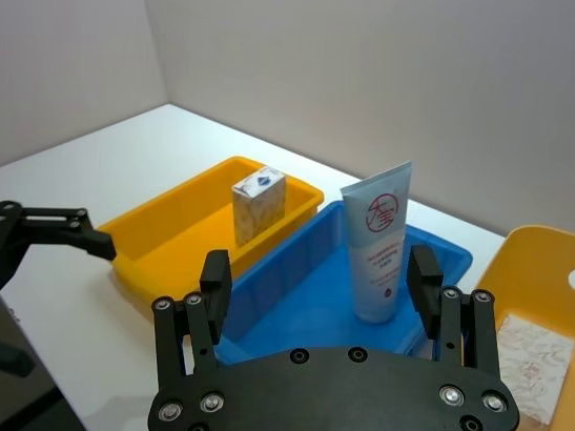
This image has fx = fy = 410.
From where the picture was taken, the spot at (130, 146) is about 84 cm away.
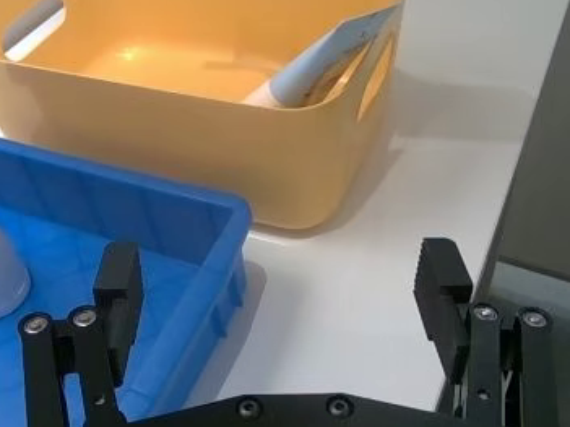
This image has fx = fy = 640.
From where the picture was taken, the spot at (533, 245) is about 115 cm away.
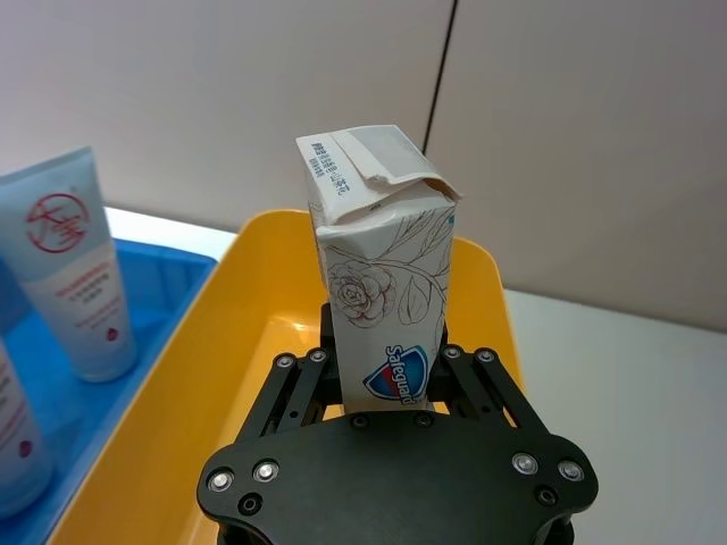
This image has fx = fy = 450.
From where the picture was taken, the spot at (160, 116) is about 46 cm away.
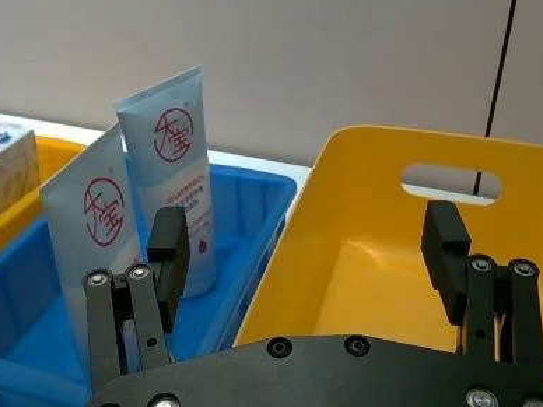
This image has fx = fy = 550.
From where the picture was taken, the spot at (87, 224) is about 29 cm away.
